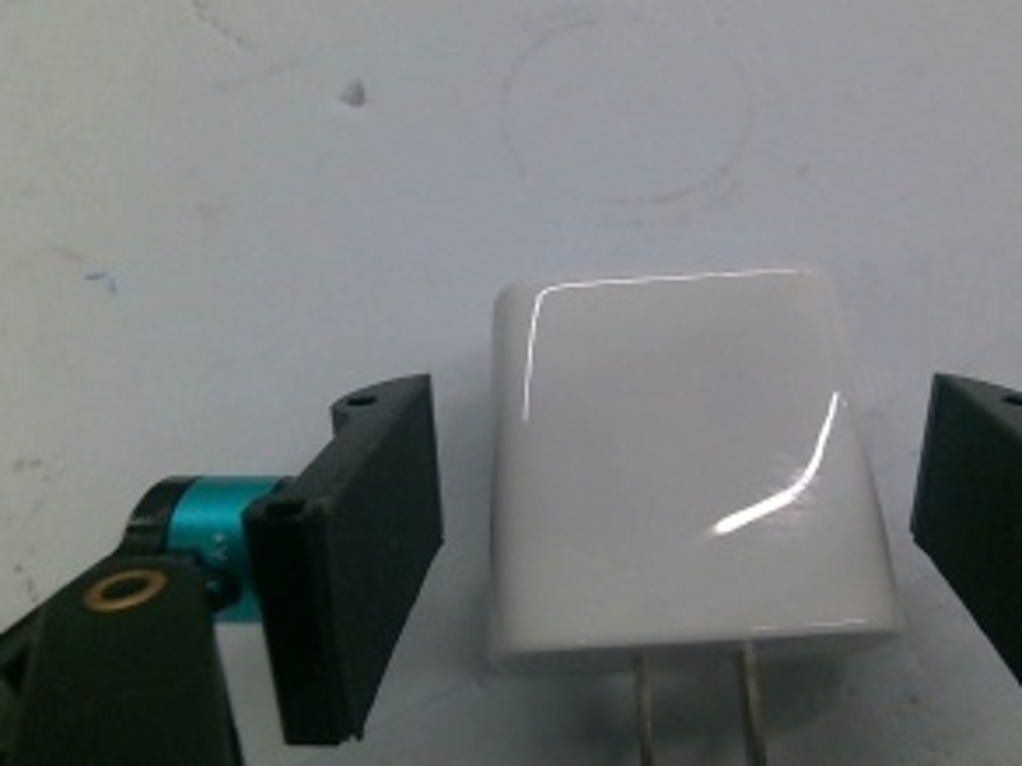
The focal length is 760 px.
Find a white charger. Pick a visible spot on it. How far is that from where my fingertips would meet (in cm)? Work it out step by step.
Where the fingertips would meet: at (682, 461), depth ≈ 11.2 cm
White charger: at (691, 533), depth ≈ 7.6 cm
Ahead = object depth - fingertip depth = 7.6 - 11.2 = -3.6 cm
Right of the fingertips ≈ -0.3 cm
Down from the fingertips ≈ 0.5 cm
Straight-line distance = sqrt(ahead^2 + right^2 + down^2) = sqrt((-3.6)^2 + (-0.3)^2 + 0.5^2) = 3.6 cm
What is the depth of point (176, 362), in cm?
12.6
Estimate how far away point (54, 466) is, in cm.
11.9
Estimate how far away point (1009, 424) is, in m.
0.077
